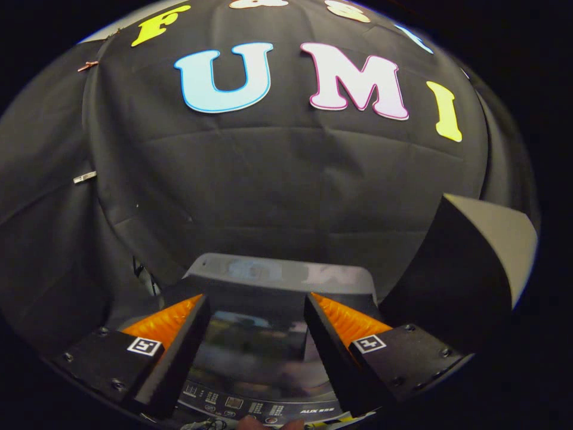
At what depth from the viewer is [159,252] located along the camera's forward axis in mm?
803

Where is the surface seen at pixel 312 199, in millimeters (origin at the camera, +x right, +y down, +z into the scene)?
(90, -60, 666)

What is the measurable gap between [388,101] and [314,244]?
68.2 cm

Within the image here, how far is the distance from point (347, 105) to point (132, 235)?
1.068m

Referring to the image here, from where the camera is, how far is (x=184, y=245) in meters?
0.775

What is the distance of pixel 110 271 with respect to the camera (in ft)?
2.204

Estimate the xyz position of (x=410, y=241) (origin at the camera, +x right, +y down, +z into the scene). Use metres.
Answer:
(0.576, 0.129, 0.763)

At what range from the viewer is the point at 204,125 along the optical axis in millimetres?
522

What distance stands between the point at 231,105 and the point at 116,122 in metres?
0.490

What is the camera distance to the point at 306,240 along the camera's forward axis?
0.753 m

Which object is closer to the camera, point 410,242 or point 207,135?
point 207,135

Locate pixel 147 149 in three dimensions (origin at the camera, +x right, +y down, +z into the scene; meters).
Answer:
(-0.491, -0.285, 0.543)

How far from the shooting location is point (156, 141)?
532mm

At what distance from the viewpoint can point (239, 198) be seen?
2.168 ft

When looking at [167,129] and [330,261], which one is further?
[330,261]

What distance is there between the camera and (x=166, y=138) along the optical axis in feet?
1.740

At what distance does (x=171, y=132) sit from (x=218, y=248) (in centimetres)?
56.2

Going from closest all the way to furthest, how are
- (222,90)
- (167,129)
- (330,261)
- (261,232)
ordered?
(222,90) < (167,129) < (261,232) < (330,261)

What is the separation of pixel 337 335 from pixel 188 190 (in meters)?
0.692

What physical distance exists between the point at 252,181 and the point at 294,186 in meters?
0.139

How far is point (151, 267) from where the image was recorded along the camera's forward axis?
814mm

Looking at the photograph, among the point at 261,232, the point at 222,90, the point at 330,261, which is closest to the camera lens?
the point at 222,90
